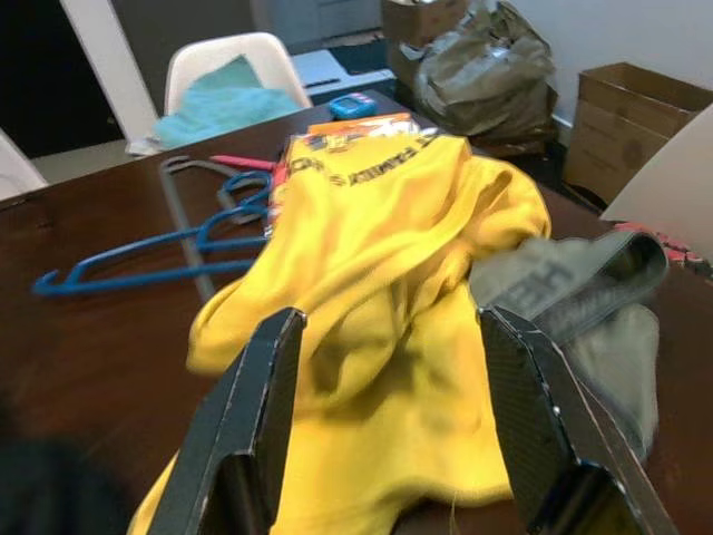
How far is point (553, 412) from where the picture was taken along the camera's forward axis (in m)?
0.072

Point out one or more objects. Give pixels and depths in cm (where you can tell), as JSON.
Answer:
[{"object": "yellow shirt", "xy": [390, 291], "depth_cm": 29.3}, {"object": "blue hangers", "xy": [145, 256]}]

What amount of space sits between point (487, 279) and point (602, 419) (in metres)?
0.238

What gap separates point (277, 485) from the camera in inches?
3.15

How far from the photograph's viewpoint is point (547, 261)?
11.38 inches

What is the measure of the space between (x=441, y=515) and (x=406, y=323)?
0.366ft

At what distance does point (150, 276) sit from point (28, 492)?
0.231 metres

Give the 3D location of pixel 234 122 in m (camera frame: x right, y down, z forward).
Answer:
(-0.247, -0.288, 0.906)

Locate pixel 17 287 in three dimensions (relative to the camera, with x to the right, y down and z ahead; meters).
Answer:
(-0.346, 0.020, 0.462)

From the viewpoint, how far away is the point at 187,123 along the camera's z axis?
89.2 cm

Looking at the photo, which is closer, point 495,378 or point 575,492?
point 575,492

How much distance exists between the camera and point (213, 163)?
62.9 centimetres

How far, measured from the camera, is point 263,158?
24.59 inches

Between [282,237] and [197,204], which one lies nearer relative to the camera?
[282,237]

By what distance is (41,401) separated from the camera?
1.122 feet

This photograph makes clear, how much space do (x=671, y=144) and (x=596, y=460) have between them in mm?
713

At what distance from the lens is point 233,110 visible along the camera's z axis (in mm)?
928

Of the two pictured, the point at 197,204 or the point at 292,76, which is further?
the point at 292,76
